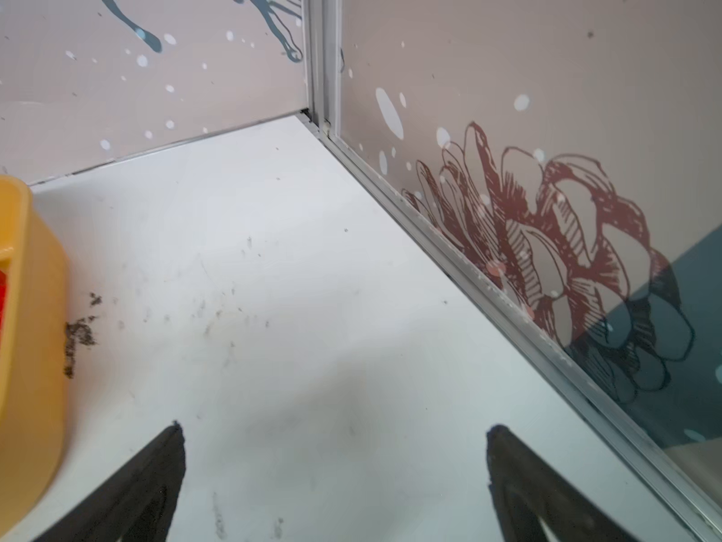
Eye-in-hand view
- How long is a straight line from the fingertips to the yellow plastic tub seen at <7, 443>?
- 15.6 centimeters.
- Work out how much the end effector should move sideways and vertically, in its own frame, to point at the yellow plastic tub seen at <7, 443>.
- Left: 14.8 centimeters, then down: 4.1 centimeters.
